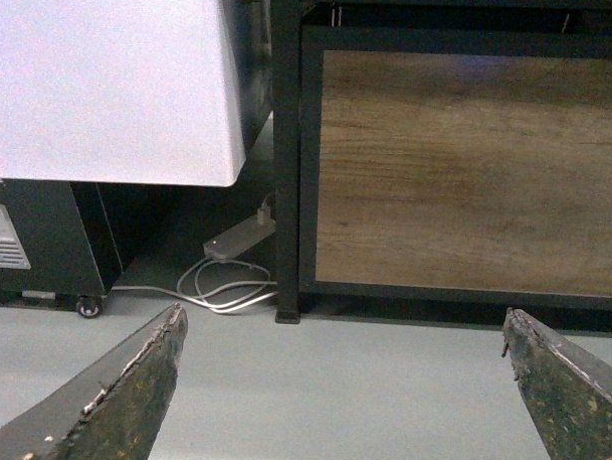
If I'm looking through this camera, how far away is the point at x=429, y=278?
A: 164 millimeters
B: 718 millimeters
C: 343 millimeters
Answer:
B
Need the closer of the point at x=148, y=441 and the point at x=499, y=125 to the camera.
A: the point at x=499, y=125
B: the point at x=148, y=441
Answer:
B
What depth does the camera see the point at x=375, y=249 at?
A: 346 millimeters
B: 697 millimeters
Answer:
B
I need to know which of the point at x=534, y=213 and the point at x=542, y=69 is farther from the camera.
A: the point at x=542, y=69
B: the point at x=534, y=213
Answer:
B
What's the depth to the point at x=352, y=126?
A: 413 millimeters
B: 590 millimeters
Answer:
B
